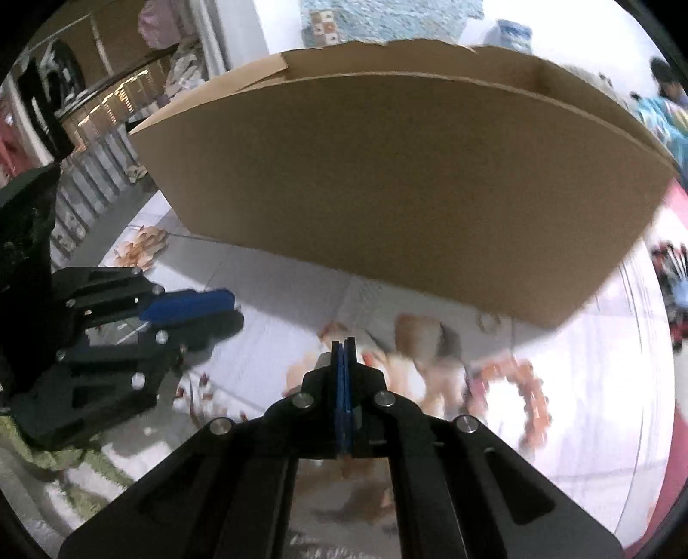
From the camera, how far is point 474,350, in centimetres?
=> 11.9
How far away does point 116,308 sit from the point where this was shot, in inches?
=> 4.5
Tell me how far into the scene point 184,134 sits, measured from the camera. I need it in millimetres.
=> 101
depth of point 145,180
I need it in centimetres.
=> 159.7
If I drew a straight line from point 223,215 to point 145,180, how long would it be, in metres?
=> 2.245
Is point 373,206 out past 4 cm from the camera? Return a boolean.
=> true
